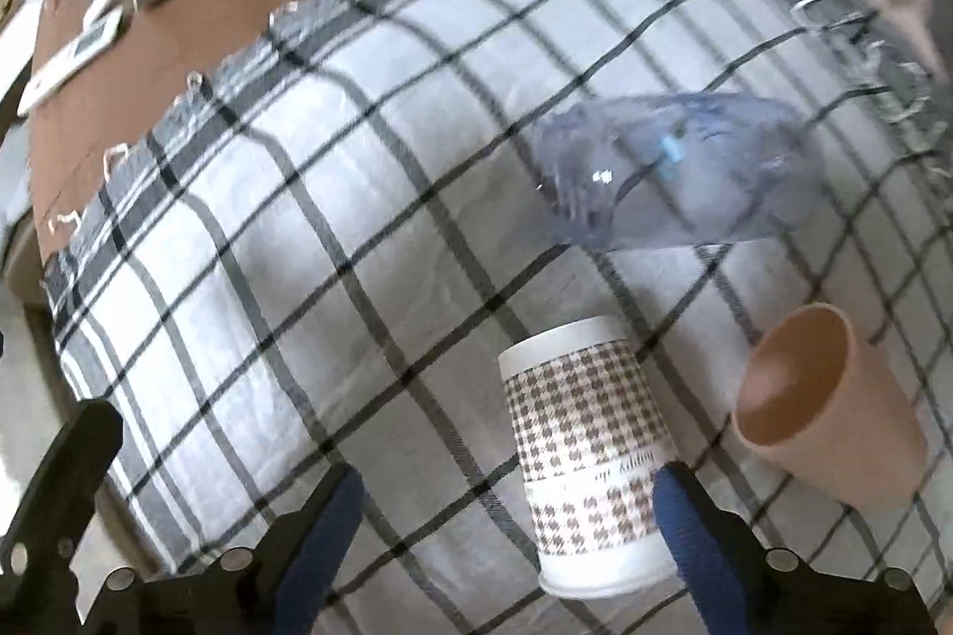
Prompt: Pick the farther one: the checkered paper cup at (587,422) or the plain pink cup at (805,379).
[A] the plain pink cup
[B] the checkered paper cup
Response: [A] the plain pink cup

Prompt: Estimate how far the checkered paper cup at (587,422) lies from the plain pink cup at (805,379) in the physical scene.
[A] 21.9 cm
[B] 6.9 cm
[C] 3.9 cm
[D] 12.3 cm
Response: [D] 12.3 cm

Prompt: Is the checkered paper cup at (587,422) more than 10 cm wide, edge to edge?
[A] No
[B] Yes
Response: [A] No

